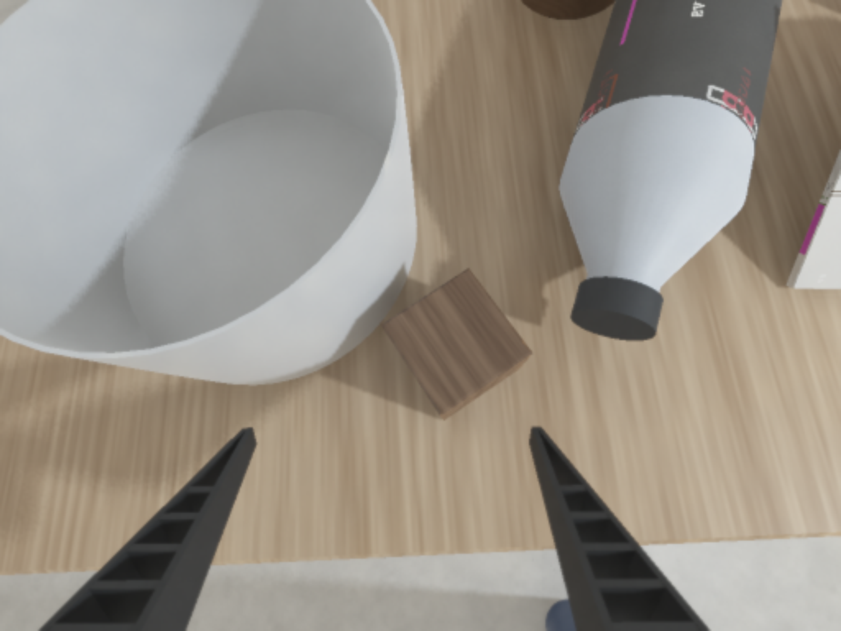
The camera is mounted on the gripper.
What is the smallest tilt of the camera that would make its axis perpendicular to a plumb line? 73 degrees
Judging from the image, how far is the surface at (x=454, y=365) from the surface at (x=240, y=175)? 16.2 cm
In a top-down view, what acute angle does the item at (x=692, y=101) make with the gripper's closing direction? 70 degrees
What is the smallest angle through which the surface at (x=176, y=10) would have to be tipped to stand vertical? 2 degrees
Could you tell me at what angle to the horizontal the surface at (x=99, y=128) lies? 88 degrees
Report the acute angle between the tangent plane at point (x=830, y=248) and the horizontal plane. 44 degrees
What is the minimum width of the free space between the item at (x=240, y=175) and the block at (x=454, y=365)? 1.1 cm
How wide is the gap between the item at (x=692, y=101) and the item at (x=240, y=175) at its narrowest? 6.2 cm
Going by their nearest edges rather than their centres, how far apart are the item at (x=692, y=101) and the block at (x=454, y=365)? 2.2 cm
